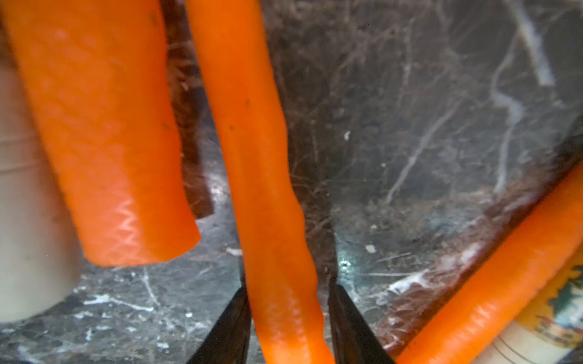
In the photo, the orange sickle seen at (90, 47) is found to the left of the gripper.
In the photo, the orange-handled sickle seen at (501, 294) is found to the right of the gripper.
